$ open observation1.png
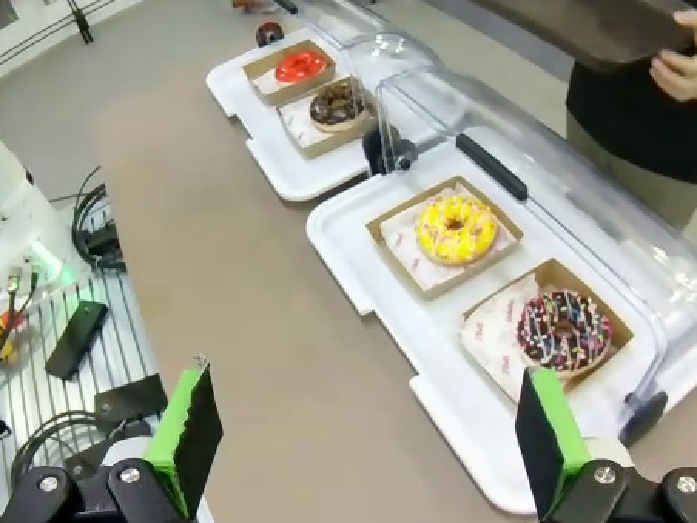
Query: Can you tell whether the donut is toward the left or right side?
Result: Right.
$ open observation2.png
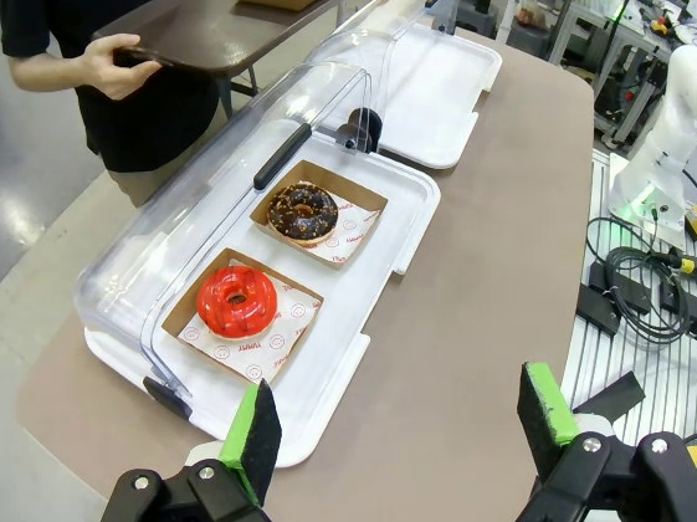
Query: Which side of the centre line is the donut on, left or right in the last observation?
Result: Left.
